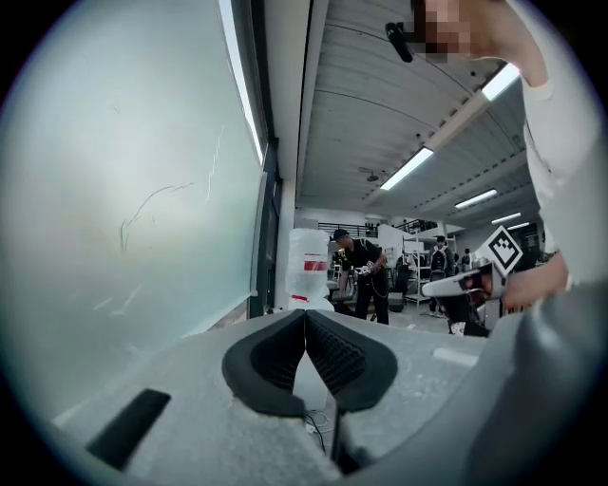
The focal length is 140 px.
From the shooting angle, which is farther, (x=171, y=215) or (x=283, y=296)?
(x=283, y=296)

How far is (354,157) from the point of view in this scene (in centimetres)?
225.6

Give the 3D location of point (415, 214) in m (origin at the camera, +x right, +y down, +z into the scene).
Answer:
(3.857, -0.906, 4.172)

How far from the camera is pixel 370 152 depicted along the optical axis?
2.081 m

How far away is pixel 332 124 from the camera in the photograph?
5.325 ft

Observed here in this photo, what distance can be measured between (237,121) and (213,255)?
0.784 m

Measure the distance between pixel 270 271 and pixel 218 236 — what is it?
154.7cm

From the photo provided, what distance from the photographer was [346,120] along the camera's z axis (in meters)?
1.519

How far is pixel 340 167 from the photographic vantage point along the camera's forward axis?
2590mm

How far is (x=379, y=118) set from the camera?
1.392 meters

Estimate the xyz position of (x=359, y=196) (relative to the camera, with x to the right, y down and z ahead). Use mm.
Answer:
(1549, -1237, 3748)

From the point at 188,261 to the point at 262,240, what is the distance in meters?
0.957

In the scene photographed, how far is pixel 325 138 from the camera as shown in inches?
74.15

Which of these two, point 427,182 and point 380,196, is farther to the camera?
point 380,196

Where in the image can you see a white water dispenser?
(308, 260)

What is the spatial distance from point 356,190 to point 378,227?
1.937m

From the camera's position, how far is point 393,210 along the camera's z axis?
4.174m

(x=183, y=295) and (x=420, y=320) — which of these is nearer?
(x=183, y=295)
